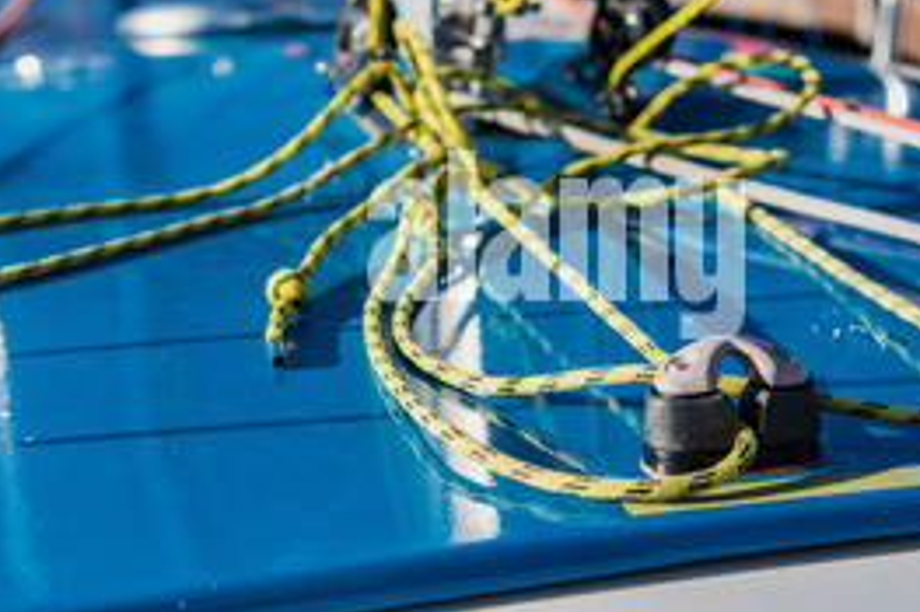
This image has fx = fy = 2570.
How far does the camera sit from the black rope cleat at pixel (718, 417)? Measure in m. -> 0.939 m.
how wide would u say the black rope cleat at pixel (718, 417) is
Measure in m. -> 0.063 m.
